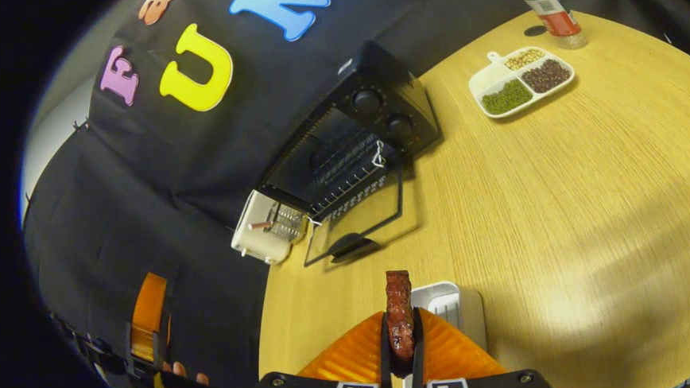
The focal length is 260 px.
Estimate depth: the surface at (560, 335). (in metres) 0.113 metres
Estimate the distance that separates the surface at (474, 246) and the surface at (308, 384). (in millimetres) 232 millimetres
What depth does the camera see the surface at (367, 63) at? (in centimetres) 29.8 centimetres
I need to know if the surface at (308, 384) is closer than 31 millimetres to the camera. No
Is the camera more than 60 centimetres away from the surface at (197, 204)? Yes
